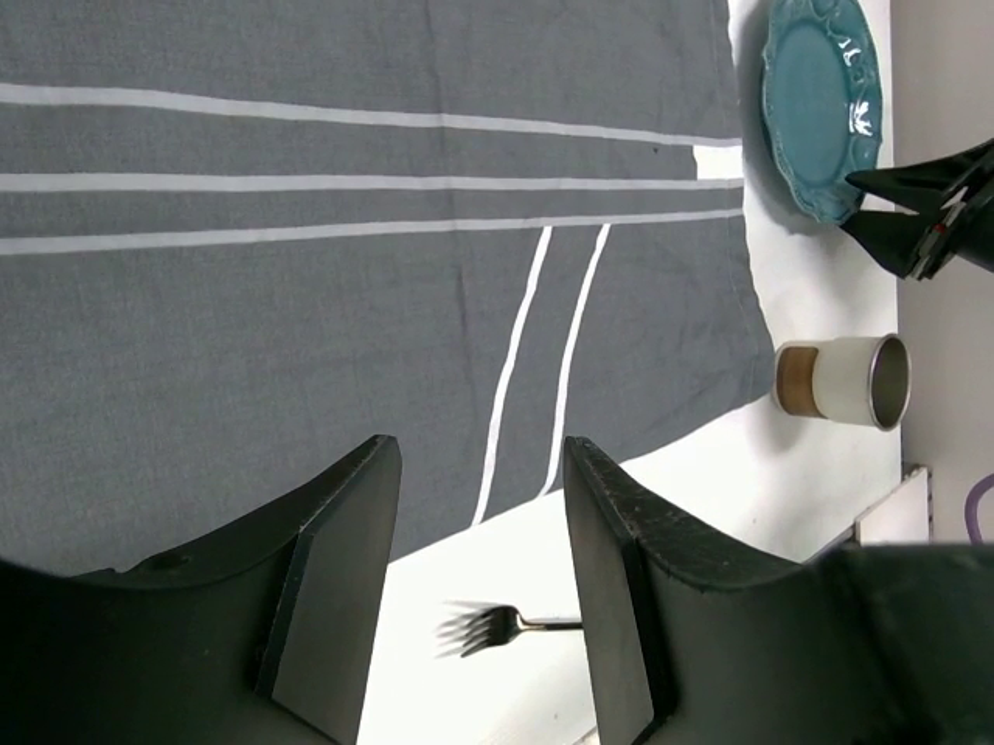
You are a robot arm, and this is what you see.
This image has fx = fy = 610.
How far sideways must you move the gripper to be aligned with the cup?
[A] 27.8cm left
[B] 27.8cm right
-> B
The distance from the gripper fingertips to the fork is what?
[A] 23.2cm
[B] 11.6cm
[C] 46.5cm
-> A
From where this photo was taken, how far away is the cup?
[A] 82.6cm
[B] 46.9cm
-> B
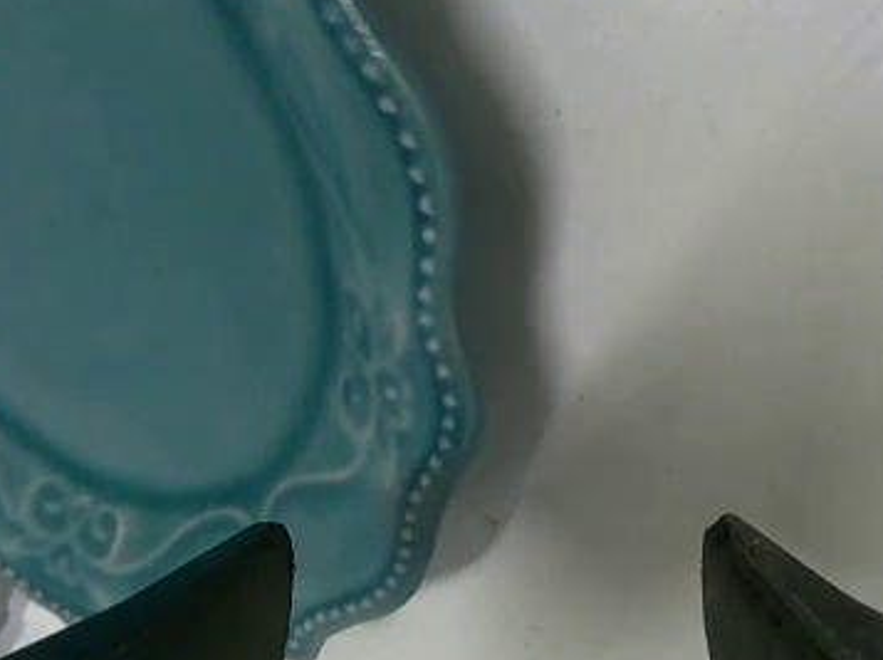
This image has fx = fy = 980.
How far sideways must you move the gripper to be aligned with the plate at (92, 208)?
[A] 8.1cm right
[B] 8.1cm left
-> B
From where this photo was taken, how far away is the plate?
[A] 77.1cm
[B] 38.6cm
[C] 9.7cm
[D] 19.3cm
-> D
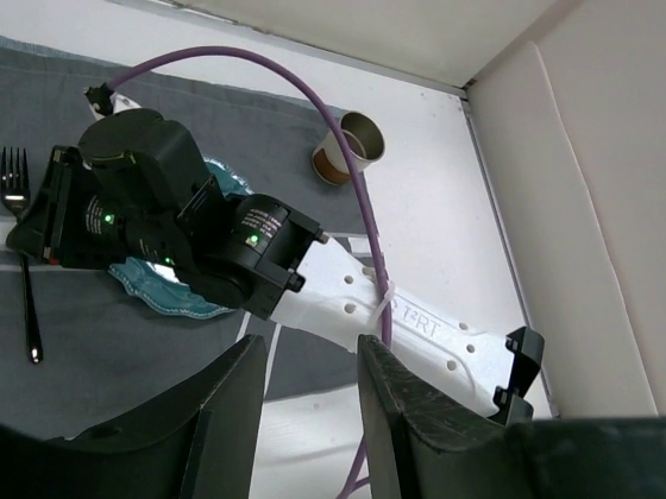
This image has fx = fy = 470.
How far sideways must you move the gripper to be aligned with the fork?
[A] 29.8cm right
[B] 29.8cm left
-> B
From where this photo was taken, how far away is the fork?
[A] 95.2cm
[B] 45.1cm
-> B
